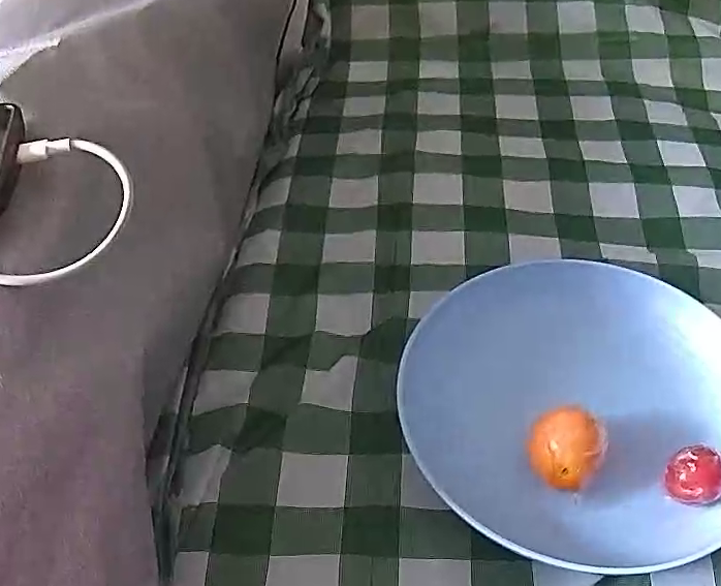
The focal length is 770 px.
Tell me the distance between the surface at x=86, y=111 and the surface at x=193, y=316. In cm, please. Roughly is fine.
approx 12 centimeters
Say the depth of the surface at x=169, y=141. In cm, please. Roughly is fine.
It's about 39 centimeters away.
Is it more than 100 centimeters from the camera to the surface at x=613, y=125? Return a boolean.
False
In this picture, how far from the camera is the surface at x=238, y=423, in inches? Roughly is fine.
Its depth is about 15 inches.
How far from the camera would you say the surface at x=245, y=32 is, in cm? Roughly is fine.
Looks like 48 centimeters.
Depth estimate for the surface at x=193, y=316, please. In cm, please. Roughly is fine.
The depth is 39 centimeters.
